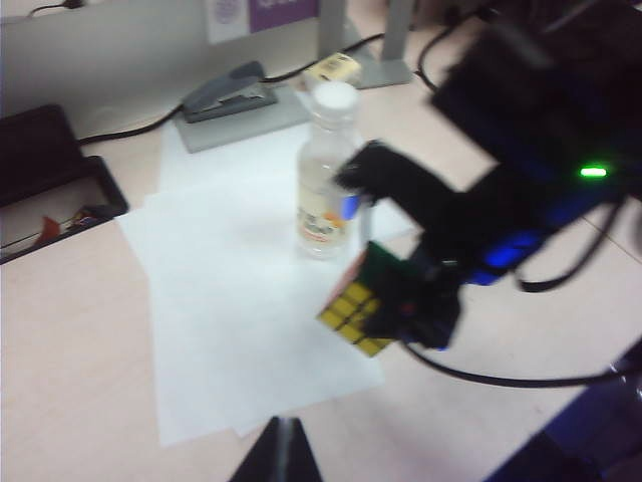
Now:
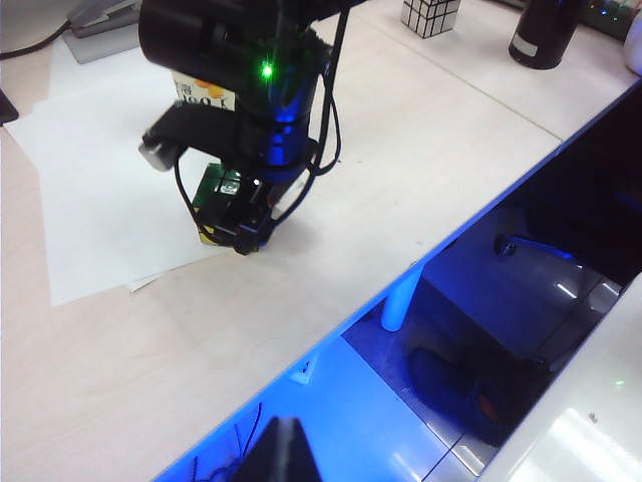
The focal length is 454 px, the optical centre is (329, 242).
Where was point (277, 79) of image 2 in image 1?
moved
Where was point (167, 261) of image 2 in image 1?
[276, 403]
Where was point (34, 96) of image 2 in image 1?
[144, 187]
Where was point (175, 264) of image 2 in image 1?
[284, 408]
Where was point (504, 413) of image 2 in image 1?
out of view
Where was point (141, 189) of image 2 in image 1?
[251, 310]
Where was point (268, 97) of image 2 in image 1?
moved
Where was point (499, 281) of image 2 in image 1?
hidden
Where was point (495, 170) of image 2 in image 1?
[614, 327]
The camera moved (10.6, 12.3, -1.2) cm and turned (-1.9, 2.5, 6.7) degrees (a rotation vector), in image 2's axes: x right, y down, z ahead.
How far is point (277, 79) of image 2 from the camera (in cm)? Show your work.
Match in image 1: it moved, so can't triangulate
Estimated depth ≈ 29.0 cm
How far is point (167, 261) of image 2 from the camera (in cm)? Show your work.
Match in image 1: (276, 403)
Lens distortion: small
Without the rotation = (276, 403) rotated by (1.9, -2.5, -6.7) degrees = (275, 393)
Parallax in y = 393 − 261 = 132 px
Pixels from centre = 393 − 242 = 151 px
Depth = (focal length × move down − pixels from centre × move ahead) ÷ parallax = (454 × 12.3 − 151 × (-1.2)) ÷ 132 = (5584.2 − (-181.2)) ÷ 132 = 5765.4 ÷ 132 = 43.7 cm
